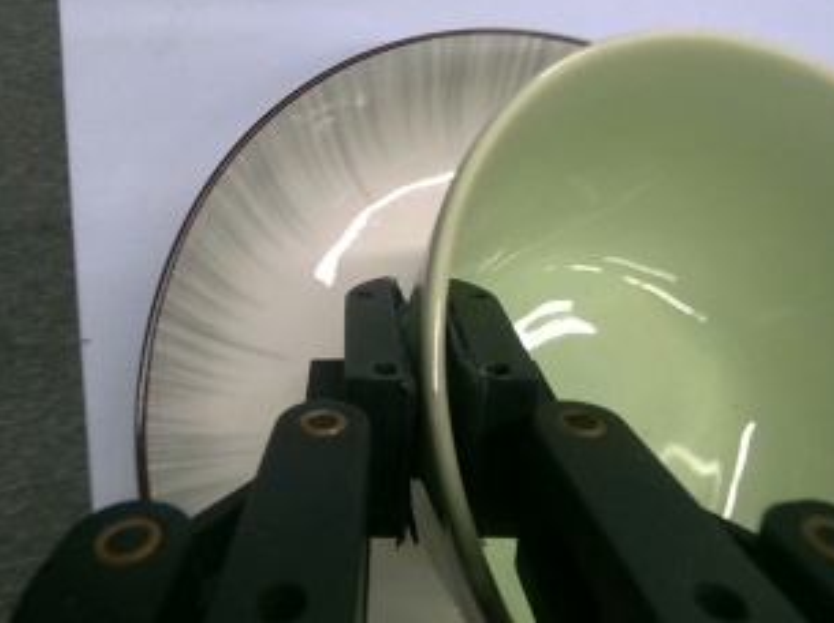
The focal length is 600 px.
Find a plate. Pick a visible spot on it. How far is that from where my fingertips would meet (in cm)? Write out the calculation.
Where the fingertips would meet: pixel (406, 334), depth ≈ 11.4 cm
Plate: pixel (255, 326), depth ≈ 13.5 cm
Forward = object depth − fingertip depth = 13.5 − 11.4 = 2.1 cm
Right of the fingertips ≈ -3.2 cm
Down from the fingertips ≈ 0.0 cm
Straight-line distance = √(forward² + right² + down²) = √(2.1² + (-3.2)² + 0.0²) = 3.8 cm
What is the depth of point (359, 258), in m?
0.147
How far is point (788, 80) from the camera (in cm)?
10.6
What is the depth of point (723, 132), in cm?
12.4
